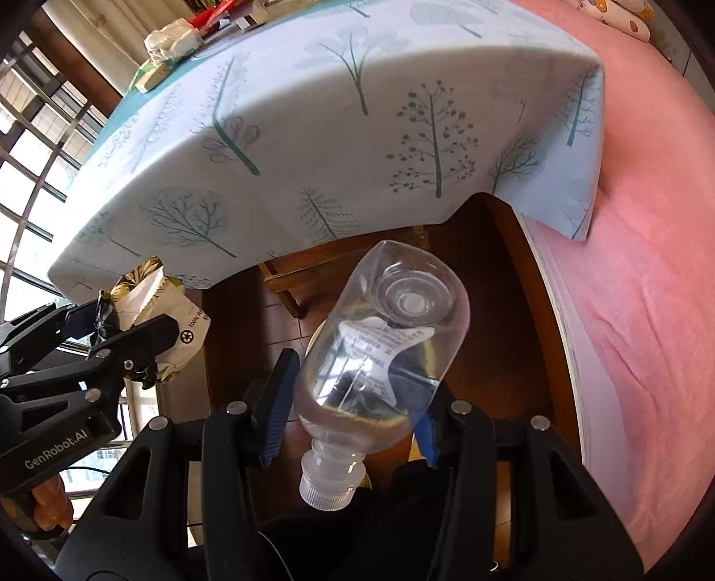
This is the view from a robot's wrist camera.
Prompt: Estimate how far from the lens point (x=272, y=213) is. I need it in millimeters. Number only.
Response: 250

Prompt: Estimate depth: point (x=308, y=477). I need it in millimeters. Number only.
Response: 103

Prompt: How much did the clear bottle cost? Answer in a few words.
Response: Can't tell from the photo.

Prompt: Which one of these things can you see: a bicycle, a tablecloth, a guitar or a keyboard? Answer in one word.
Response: Tablecloth

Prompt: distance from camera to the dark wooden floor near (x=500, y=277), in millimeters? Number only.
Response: 703

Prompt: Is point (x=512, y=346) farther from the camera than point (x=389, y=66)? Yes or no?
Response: Yes.

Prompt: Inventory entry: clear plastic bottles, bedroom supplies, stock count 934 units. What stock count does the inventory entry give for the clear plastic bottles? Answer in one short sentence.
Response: The stock count is 934 units.

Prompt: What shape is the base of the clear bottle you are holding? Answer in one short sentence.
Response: The base of the bottle is round.

